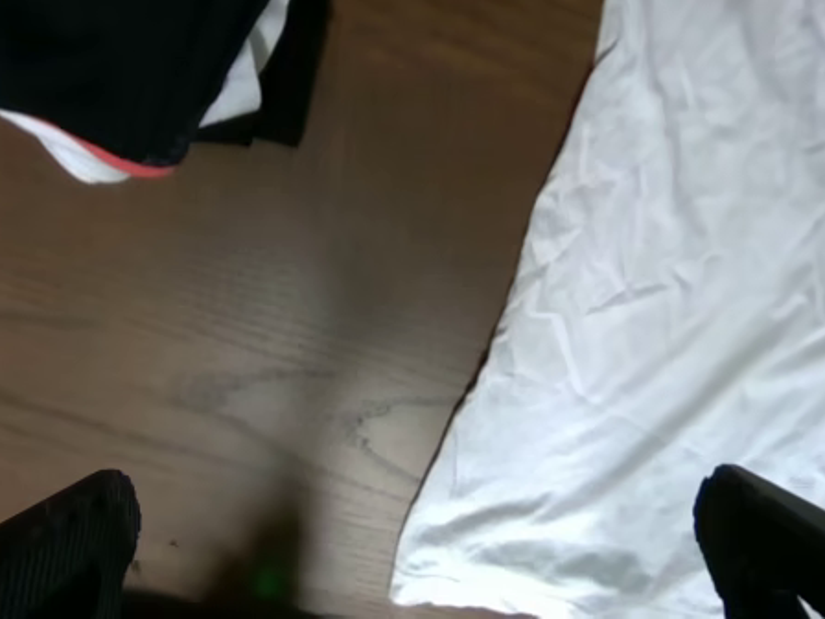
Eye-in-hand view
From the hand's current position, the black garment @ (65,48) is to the left.
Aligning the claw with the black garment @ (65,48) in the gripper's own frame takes 13.7 cm to the left and 5.5 cm up.
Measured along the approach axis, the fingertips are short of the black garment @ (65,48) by 17.8 cm.
